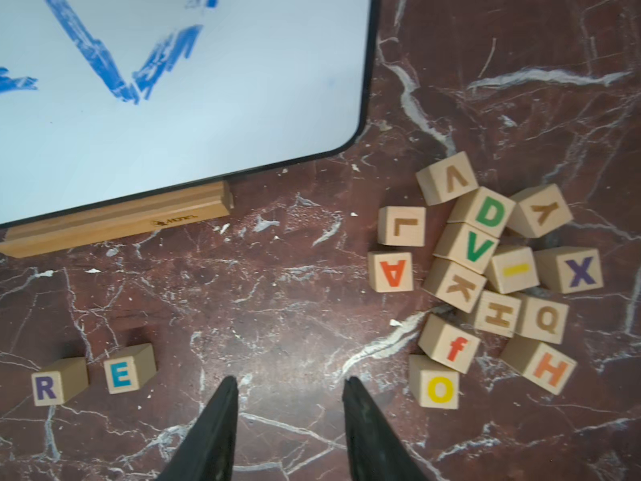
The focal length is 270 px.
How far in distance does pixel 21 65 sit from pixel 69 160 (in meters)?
0.062

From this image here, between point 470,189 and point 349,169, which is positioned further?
point 349,169

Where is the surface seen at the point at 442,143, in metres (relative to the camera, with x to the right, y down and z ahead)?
(0.108, -0.082, 0.258)

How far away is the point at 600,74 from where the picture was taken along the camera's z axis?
0.855 ft

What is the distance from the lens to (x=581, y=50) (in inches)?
10.21

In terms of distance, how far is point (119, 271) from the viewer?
252 millimetres

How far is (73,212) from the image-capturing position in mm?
199

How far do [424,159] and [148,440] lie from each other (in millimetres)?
372

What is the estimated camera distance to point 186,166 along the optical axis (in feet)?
0.602

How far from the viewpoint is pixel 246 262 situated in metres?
0.256

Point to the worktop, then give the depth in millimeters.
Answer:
(285, 292), 258 millimeters

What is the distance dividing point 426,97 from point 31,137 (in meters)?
0.295

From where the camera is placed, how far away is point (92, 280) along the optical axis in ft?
0.824

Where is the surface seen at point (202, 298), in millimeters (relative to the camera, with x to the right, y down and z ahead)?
(-118, 53, 256)

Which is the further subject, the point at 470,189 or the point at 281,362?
the point at 281,362

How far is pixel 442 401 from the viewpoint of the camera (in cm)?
23.6

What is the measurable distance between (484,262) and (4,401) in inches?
19.18
